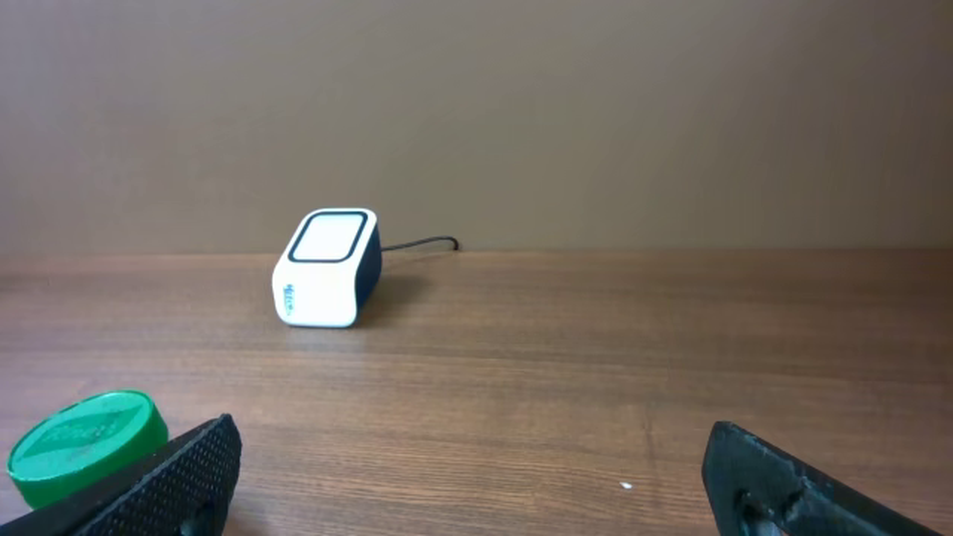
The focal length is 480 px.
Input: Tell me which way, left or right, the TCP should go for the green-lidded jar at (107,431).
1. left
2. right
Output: 1
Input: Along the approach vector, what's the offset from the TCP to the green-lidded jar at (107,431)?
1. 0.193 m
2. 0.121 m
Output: 2
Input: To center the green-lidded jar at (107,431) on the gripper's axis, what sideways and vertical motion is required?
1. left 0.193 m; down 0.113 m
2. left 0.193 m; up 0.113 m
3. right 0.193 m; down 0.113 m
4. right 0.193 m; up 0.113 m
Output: 1
